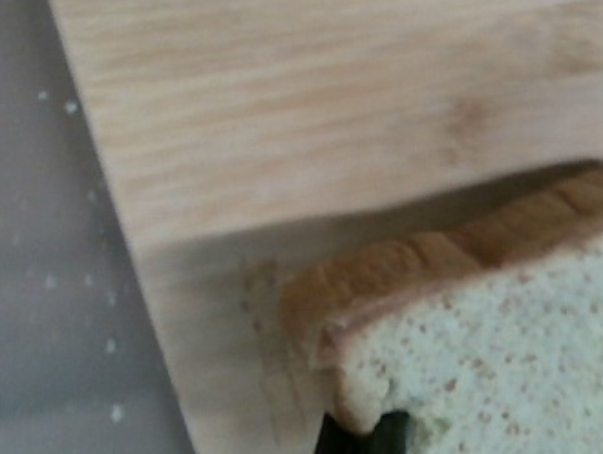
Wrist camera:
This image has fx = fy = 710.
how far between the spot at <523, 405> and the spot at <578, 277>
(A) 2.6 cm
(B) 3.7 cm
(C) 7.7 cm
(D) 5.4 cm
Answer: (B) 3.7 cm
Tell me if the spot at <342, 365> is nearer to the camera than 8.3 cm.
(A) Yes
(B) No
Answer: (B) No
Okay, the spot at <421, 240> versus the spot at <269, 401>: which one's closer to the camera?
(A) the spot at <421, 240>
(B) the spot at <269, 401>
Answer: (A) the spot at <421, 240>
So how far away from us is the spot at <368, 147> in this picture?
(A) 30.3 cm
(B) 16.3 cm
Answer: (B) 16.3 cm
How far is the spot at <421, 240> away from the spot at <342, 365>?
(A) 3.3 cm
(B) 6.3 cm
(C) 12.2 cm
(D) 23.5 cm
Answer: (A) 3.3 cm
What distance separates the spot at <578, 277> from the camera?
(A) 33.3 cm
(B) 3.5 cm
(C) 15.7 cm
(D) 7.4 cm
Answer: (C) 15.7 cm
Estimate how far the spot at <298, 57> lies from the spot at <368, 147> in the physical scene.
(A) 5.5 cm
(B) 2.8 cm
Answer: (B) 2.8 cm
If I'm looking through this camera, how far away is the spot at <523, 405>?
(A) 7.9 cm
(B) 37.8 cm
(C) 17.2 cm
Answer: (C) 17.2 cm
